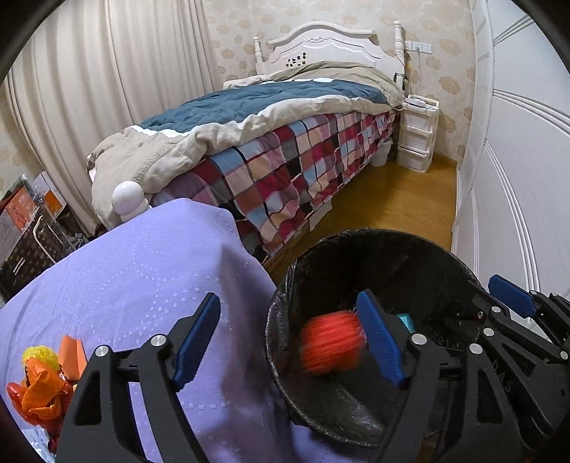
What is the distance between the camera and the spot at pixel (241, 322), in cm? 19 centimeters
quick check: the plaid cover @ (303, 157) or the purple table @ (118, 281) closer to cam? The purple table
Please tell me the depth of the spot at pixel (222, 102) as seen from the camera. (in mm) 820 millimeters
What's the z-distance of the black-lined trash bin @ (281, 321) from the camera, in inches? 9 inches
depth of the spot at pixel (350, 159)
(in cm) 92 centimeters
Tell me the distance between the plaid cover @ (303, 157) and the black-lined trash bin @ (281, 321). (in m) 0.55 meters
